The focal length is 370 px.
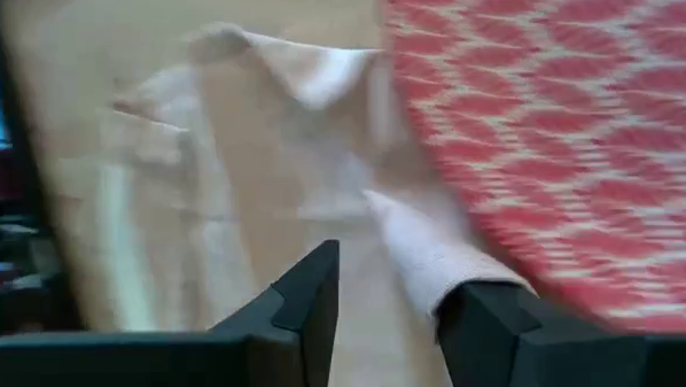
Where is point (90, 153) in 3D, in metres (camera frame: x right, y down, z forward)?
(-0.255, -0.041, 0.381)

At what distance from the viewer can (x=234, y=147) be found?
0.731ft

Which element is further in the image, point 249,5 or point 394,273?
point 249,5

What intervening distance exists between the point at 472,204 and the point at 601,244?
0.121 feet

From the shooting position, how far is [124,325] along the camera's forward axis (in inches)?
16.89

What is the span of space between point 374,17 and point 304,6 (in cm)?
3.9

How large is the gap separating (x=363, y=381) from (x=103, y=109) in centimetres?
31.5

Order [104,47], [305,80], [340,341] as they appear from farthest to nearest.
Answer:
[104,47] → [340,341] → [305,80]

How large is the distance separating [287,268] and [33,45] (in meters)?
0.426

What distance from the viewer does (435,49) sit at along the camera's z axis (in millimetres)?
122

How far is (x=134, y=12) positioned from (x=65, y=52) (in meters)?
0.157

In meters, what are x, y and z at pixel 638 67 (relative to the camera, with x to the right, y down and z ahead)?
(0.078, -0.033, 0.096)

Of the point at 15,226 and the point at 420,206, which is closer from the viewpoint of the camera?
the point at 420,206

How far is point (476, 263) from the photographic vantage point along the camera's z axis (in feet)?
0.290

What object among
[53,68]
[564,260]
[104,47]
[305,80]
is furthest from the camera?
[53,68]

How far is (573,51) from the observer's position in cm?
10.3

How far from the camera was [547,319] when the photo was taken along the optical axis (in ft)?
0.203

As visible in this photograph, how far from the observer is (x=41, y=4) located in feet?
1.235

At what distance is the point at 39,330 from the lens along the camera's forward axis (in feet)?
1.533

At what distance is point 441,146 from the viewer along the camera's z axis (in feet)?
0.392

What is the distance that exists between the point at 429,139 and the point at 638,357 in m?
0.091

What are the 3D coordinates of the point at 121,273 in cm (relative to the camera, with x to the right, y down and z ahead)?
(-23.6, 8.5, 40.0)

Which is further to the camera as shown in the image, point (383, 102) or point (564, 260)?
point (383, 102)
